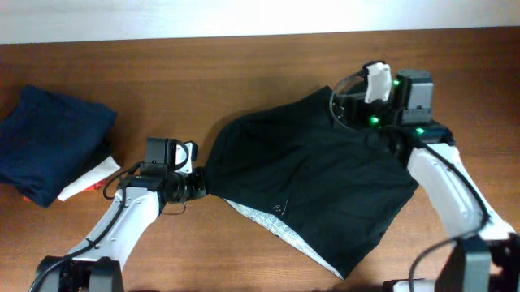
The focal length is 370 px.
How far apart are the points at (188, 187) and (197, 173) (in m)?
0.037
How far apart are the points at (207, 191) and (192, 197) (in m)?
0.037
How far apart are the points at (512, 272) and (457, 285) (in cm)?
8.2
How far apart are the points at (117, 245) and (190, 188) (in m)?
0.301
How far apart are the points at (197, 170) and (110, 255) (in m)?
0.347
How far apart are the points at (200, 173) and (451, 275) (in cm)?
50.1
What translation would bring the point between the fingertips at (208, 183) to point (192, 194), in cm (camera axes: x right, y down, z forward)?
-1.9, 1.2, -10.0
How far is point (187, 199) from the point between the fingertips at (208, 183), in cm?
10.3
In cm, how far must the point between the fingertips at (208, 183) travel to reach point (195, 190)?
10.3
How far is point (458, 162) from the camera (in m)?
0.544
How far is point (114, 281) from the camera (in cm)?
42.9
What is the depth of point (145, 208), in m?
0.578
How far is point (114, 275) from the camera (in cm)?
42.6
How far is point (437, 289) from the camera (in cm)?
49.3
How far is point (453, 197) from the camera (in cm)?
49.3
